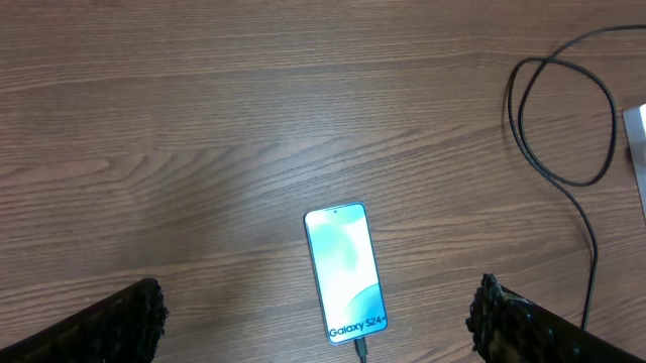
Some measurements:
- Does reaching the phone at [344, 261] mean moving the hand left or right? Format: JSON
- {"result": "right"}
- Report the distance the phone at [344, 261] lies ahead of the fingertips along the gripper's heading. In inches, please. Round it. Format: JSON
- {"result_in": 9}
